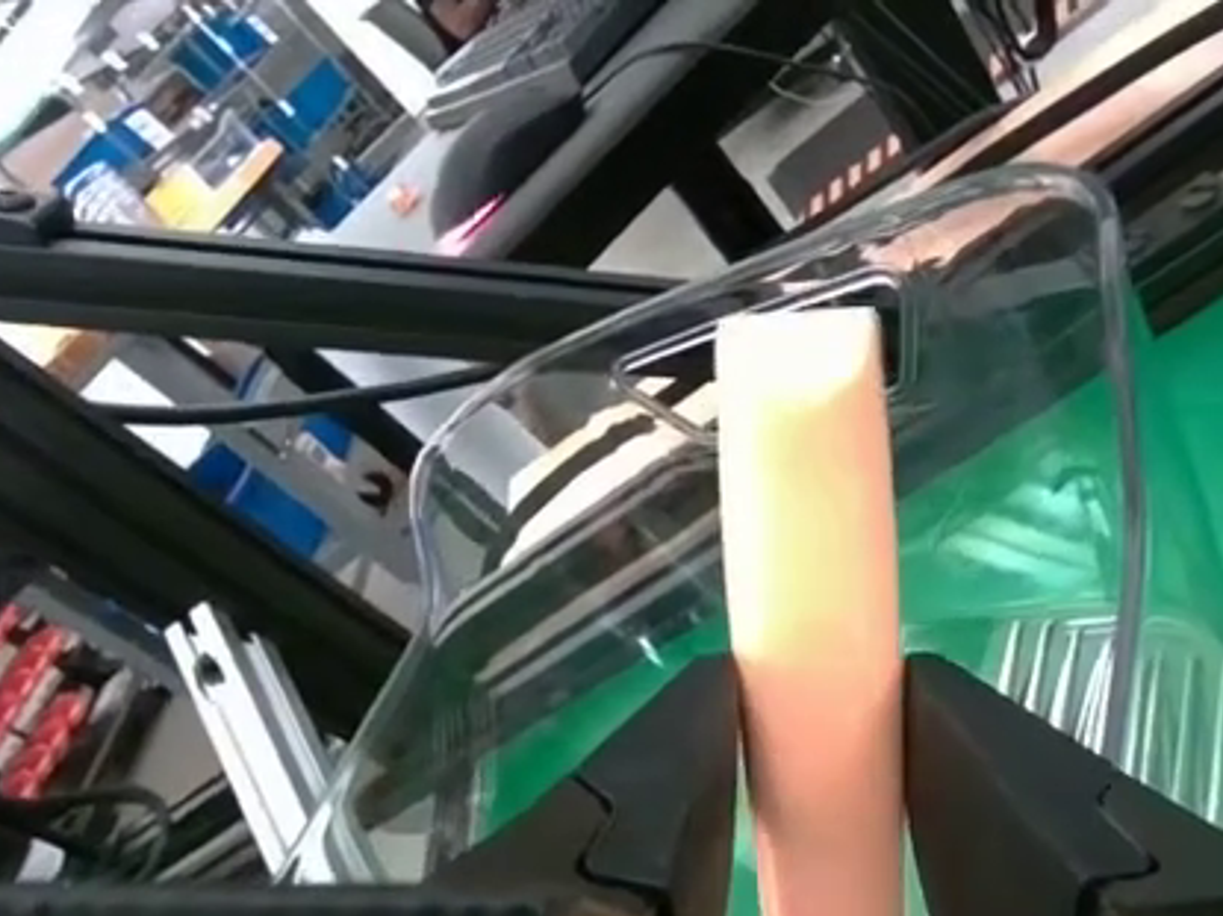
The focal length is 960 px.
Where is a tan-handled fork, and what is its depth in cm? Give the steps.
Pixel: (806, 531)
Edges: (741, 690), (900, 681)
Span in pixels = sqrt((900 - 741)^2 + (690 - 681)^2) = 159 px
Real span: about 1.6 cm
Depth = focal length * real span / span in pixels = 960 * 1.6 / 159 = 9.7 cm
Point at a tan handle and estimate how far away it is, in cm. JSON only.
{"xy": [806, 737], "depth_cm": 9.6}
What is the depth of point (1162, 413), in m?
0.239
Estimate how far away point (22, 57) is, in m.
3.573
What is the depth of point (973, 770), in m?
0.080
